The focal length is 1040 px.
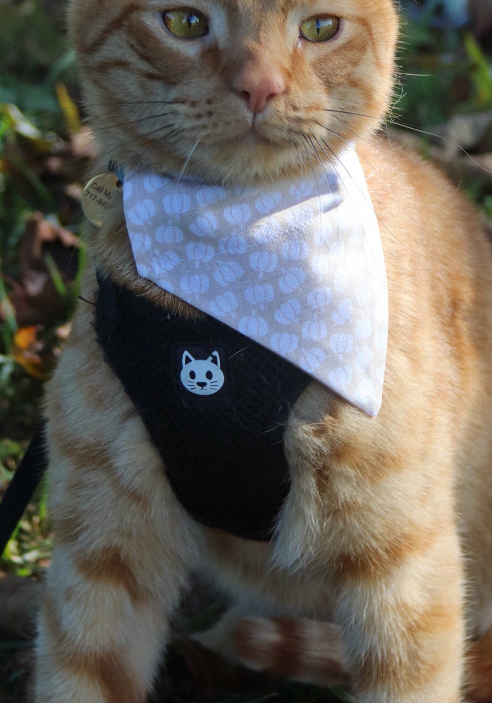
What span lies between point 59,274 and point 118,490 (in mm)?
1541

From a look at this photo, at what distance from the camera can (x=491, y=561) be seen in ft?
7.38

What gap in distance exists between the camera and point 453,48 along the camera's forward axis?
397 cm

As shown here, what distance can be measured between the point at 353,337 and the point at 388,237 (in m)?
0.28

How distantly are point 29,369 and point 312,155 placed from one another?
4.68ft

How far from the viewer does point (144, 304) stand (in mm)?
1712

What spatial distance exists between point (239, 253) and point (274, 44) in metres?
0.33

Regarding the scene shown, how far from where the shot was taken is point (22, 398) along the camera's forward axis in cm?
291

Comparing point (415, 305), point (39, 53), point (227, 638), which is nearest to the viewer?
point (415, 305)

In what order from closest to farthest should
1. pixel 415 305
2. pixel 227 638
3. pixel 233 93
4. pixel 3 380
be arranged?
pixel 233 93
pixel 415 305
pixel 227 638
pixel 3 380

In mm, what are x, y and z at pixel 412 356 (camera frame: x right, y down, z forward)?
(291, 8, 1810)

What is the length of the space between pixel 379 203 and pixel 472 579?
2.70ft

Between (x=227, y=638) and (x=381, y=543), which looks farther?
(x=227, y=638)

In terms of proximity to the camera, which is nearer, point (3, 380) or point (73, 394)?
point (73, 394)

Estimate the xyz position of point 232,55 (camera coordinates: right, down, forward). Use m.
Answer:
(-0.02, -0.46, 1.60)

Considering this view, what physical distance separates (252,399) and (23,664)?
98cm

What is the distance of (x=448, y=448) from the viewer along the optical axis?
6.13ft

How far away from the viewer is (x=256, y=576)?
6.68 ft

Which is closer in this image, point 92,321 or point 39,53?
point 92,321

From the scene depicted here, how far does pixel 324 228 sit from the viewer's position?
1716 millimetres

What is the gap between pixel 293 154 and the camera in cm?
167

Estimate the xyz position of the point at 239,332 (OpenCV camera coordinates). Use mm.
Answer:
(-11, -30, 1692)

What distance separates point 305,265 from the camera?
172 centimetres
